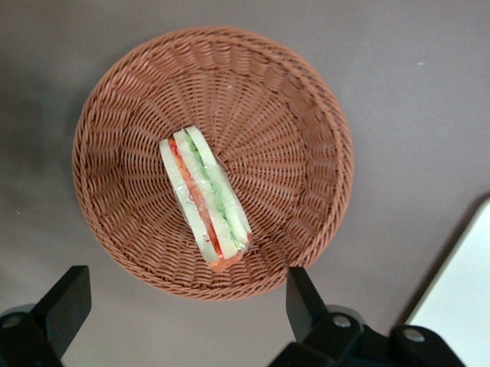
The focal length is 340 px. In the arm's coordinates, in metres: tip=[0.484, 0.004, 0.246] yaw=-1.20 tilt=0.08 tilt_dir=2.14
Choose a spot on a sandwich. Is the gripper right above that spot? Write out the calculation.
Sandwich: pixel (202, 196)
Spot straight below the gripper: (215, 189)
Offset right in the picture ≈ -0.012 m
Offset up in the picture ≈ -0.006 m
Picture right, in the arm's axes = (cos(yaw), sin(yaw)) = (cos(-1.20), sin(-1.20)) = (0.362, -0.932)
Picture up, in the arm's axes = (-sin(yaw), cos(yaw)) = (0.932, 0.362)
Move = offset right * picture right + offset up * picture up = -0.012 * (0.362, -0.932) + (-0.006) * (0.932, 0.362) = (-0.010, 0.009) m
Target = tip + move = (0.484, 0.004) + (-0.010, 0.009) = (0.474, 0.013) m
Length of the move = sqrt((-0.010)^2 + 0.009^2) = 0.013 m
Lined up (within 0.02 m)? 0.013 < 0.02, so yes
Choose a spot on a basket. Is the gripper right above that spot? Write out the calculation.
Basket: pixel (300, 125)
Spot straight below the gripper: (215, 189)
Offset right in the picture ≈ 0.090 m
Offset up in the picture ≈ 0.055 m
Picture right, in the arm's axes = (cos(yaw), sin(yaw)) = (cos(-1.20), sin(-1.20)) = (0.362, -0.932)
Picture up, in the arm's axes = (-sin(yaw), cos(yaw)) = (0.932, 0.362)
Move = offset right * picture right + offset up * picture up = 0.090 * (0.362, -0.932) + 0.055 * (0.932, 0.362) = (0.084, -0.064) m
Target = tip + move = (0.484, 0.004) + (0.084, -0.064) = (0.568, -0.060) m
Length of the move = sqrt(0.084^2 + (-0.064)^2) = 0.106 m
Lined up (within 0.02 m)? 0.106 >= 0.02, so no
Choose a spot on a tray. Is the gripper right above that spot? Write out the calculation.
Tray: pixel (464, 306)
Spot straight below the gripper: (215, 189)
Offset right in the picture ≈ 0.303 m
Offset up in the picture ≈ -0.171 m
Picture right, in the arm's axes = (cos(yaw), sin(yaw)) = (cos(-1.20), sin(-1.20)) = (0.362, -0.932)
Picture up, in the arm's axes = (-sin(yaw), cos(yaw)) = (0.932, 0.362)
Move = offset right * picture right + offset up * picture up = 0.303 * (0.362, -0.932) + (-0.171) * (0.932, 0.362) = (-0.050, -0.344) m
Target = tip + move = (0.484, 0.004) + (-0.050, -0.344) = (0.434, -0.340) m
Length of the move = sqrt((-0.050)^2 + (-0.344)^2) = 0.348 m
Lined up (within 0.02 m)? 0.348 >= 0.02, so no
